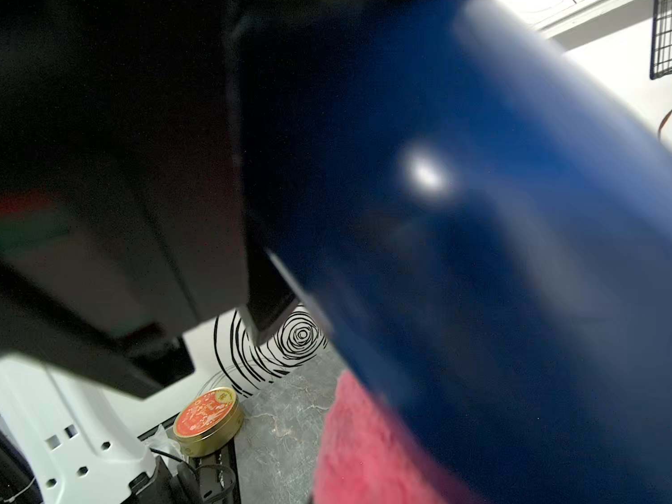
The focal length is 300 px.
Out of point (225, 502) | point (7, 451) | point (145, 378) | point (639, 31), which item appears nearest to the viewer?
point (145, 378)

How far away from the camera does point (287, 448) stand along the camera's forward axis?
440mm

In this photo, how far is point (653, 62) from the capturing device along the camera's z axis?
0.29m

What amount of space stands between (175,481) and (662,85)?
78.9 centimetres

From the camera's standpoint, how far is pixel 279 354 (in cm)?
65.5

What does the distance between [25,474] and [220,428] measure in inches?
12.42

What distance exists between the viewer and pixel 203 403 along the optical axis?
0.53 metres

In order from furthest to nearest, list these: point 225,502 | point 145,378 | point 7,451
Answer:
point 7,451, point 225,502, point 145,378

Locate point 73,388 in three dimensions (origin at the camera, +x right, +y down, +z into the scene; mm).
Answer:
(-204, 100, 252)

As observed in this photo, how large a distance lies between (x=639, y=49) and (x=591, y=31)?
8.0 cm

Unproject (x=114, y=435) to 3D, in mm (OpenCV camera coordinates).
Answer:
(-177, 139, 257)

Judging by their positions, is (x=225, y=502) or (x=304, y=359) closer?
(x=225, y=502)

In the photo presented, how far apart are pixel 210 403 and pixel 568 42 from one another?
857 millimetres

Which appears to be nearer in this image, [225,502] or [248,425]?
[225,502]

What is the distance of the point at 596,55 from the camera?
481 millimetres

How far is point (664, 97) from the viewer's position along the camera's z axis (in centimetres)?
42.4

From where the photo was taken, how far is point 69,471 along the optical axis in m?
0.24

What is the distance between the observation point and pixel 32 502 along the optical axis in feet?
1.67

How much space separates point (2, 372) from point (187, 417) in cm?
31.5

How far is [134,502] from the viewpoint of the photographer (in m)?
0.25

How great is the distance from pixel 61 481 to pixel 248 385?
0.41 m

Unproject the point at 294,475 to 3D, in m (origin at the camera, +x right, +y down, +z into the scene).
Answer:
(-0.053, 0.274, 0.397)
